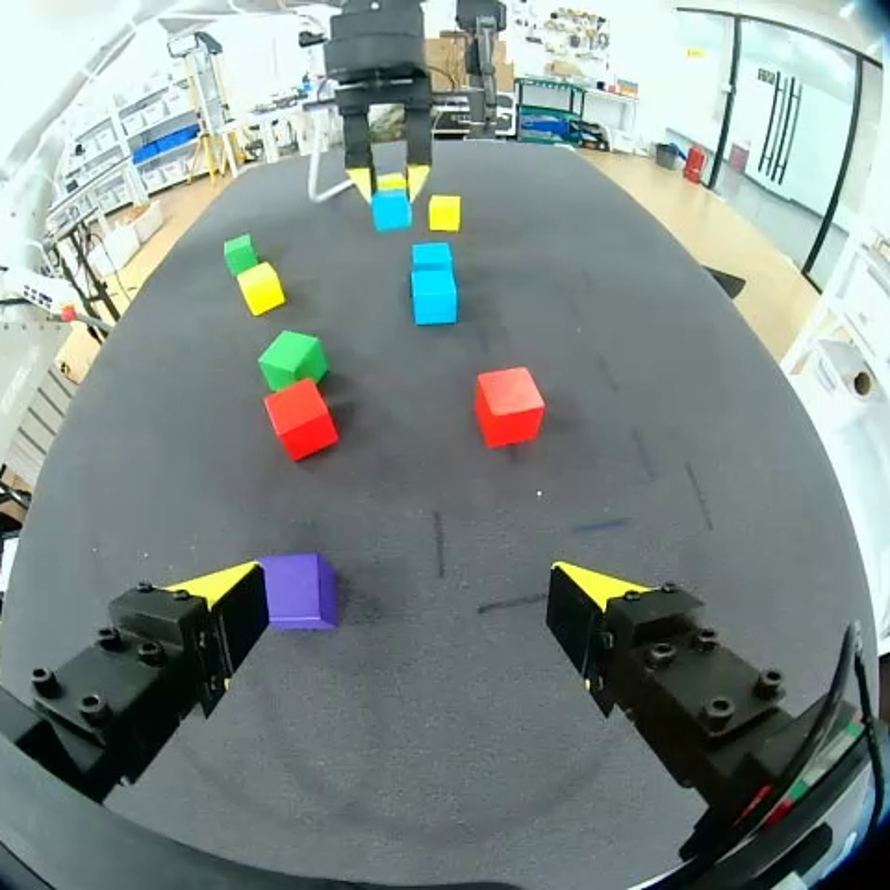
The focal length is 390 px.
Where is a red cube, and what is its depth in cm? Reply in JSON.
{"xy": [510, 408], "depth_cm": 19.9}
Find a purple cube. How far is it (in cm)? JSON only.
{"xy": [301, 579], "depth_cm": 15.1}
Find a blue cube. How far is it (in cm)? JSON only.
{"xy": [436, 297], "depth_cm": 26.5}
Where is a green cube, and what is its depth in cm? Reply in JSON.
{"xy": [292, 360], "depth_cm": 22.8}
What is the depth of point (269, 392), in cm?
25.3
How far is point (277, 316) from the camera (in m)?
0.302
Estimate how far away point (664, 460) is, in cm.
21.0
